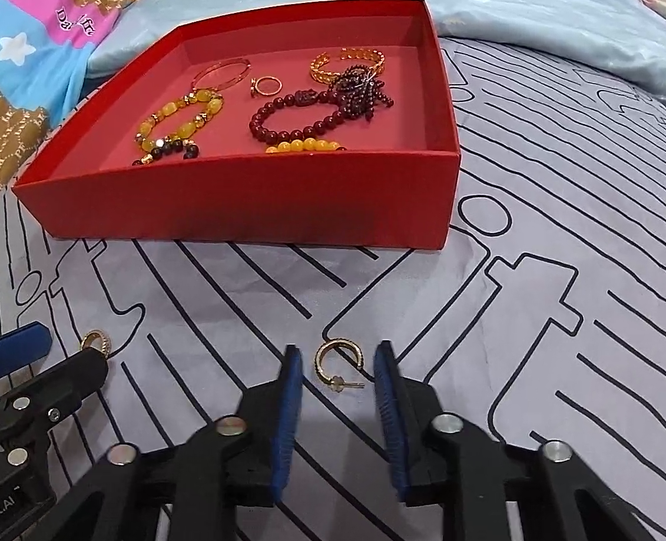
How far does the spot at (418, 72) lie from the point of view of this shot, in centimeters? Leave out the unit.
24.6
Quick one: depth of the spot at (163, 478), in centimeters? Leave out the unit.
6.3
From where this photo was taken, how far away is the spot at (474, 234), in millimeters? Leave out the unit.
153
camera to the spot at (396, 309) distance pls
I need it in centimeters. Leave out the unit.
13.8
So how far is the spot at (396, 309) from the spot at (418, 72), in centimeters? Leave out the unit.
20.3
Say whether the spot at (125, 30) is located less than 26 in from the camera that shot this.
Yes
